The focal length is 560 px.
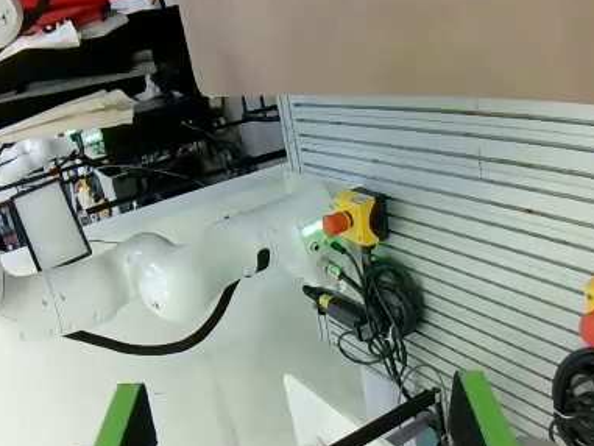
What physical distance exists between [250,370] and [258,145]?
196.3 cm

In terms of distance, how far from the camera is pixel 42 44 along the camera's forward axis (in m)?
1.797

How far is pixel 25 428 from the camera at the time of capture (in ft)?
3.680

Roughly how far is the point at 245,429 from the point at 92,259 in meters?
0.662

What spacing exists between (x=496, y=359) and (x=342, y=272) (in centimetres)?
32.6

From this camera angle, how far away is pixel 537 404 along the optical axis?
2.503ft

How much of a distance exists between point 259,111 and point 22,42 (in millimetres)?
1263

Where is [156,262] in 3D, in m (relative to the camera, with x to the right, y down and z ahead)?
(-0.230, 0.065, 0.910)

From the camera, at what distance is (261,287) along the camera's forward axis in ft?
4.279

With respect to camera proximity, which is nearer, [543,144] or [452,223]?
[543,144]

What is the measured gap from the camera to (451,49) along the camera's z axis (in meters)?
0.526

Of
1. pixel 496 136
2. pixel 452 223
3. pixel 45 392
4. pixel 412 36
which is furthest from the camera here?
pixel 45 392

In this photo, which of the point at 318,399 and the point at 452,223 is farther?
the point at 318,399

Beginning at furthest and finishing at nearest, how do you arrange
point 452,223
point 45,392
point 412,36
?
point 45,392 > point 452,223 > point 412,36

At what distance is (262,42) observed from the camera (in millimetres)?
834

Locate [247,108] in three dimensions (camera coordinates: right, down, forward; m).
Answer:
(-0.259, -0.596, 2.897)

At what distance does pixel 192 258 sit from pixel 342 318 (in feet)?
1.162

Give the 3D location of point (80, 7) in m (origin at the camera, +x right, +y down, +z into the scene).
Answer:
(-0.793, -0.793, 1.871)

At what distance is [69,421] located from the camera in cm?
116.5

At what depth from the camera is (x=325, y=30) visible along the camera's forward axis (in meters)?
0.692

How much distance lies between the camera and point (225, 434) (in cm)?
132.2

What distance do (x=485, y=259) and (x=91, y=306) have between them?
2.033 ft

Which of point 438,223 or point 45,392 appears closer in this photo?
point 438,223
